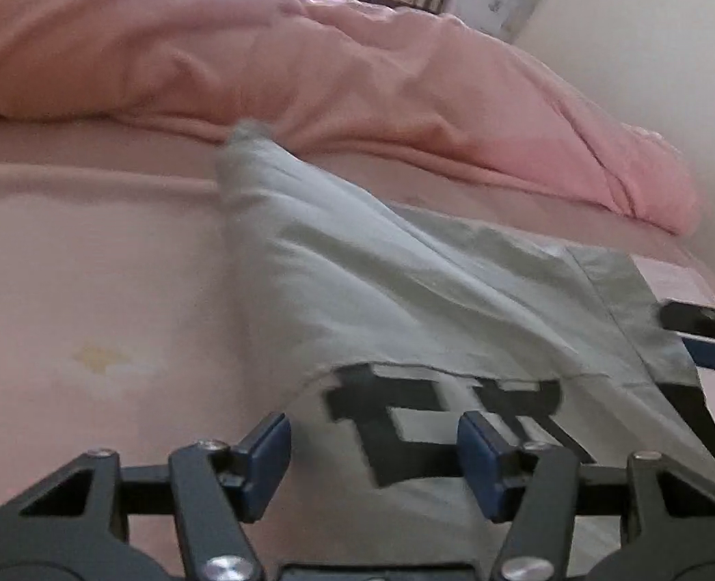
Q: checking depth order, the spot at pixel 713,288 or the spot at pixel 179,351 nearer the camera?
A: the spot at pixel 179,351
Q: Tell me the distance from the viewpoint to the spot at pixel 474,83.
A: 599 mm
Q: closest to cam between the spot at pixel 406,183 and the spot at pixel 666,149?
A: the spot at pixel 406,183
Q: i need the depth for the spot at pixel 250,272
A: 212 mm
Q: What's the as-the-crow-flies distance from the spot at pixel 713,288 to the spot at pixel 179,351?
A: 714 mm
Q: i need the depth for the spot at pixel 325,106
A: 493 mm
